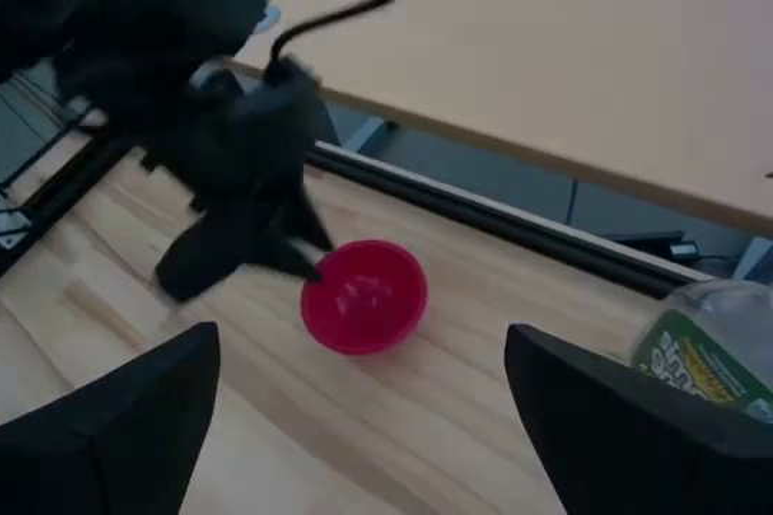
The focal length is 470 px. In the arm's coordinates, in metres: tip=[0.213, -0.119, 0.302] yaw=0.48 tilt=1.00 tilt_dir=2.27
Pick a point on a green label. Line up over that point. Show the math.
Green label: pixel (679, 356)
Where the gripper would land: (468, 505)
Gap right in the picture ≈ 0.142 m
Gap up in the picture ≈ 0.063 m
Picture right, in the arm's axes = (cos(yaw), sin(yaw)) = (cos(0.48), sin(0.48)) = (0.887, 0.462)
Picture up, in the arm's axes = (-sin(yaw), cos(yaw)) = (-0.462, 0.887)
Move = gap right × picture right + gap up × picture up = 0.142 × (0.887, 0.462) + 0.063 × (-0.462, 0.887) = (0.097, 0.121) m
New position = tip + move = (0.213, -0.119) + (0.097, 0.121) = (0.310, 0.002) m
Length of the move = √(0.097² + 0.121²) = 0.155 m
Lined up before moving (within 0.02 m)? 0.155 ≥ 0.02, so no
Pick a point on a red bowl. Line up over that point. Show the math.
Red bowl: pixel (364, 306)
Where the gripper would land: (468, 505)
Gap right in the picture ≈ -0.068 m
Gap up in the picture ≈ 0.175 m
Picture right, in the arm's axes = (cos(yaw), sin(yaw)) = (cos(0.48), sin(0.48)) = (0.887, 0.462)
Picture up, in the arm's axes = (-sin(yaw), cos(yaw)) = (-0.462, 0.887)
Move = gap right × picture right + gap up × picture up = -0.068 × (0.887, 0.462) + 0.175 × (-0.462, 0.887) = (-0.141, 0.124) m
New position = tip + move = (0.213, -0.119) + (-0.141, 0.124) = (0.072, 0.005) m
Length of the move = √((-0.141)² + 0.124²) = 0.188 m
Lined up before moving (within 0.02 m)? 0.188 ≥ 0.02, so no
